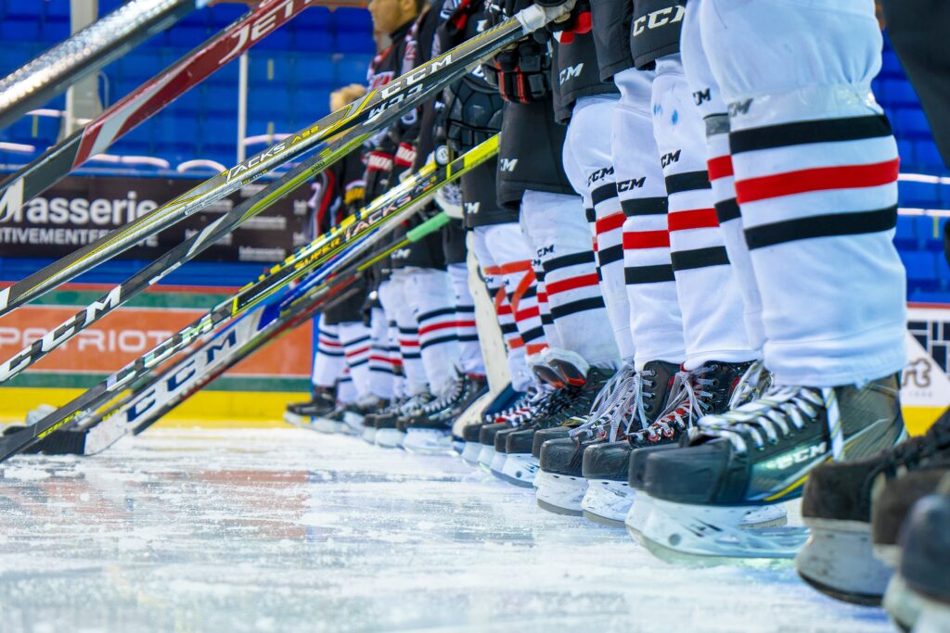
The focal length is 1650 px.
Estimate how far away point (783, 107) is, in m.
1.582
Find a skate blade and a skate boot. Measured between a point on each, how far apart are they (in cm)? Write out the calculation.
Skate blade: pixel (713, 535), depth ≈ 153.7 cm
Skate boot: pixel (757, 469), depth ≈ 153.4 cm
Difference in the image plane ≈ 7.3 cm
Depth difference = 153.7 - 153.4 = 0.3 cm
Distance = √(difference in the image plane² + depth difference²) = √(7.3² + 0.3²) = 7.3 cm
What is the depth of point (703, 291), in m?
1.877
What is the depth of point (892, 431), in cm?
156.5
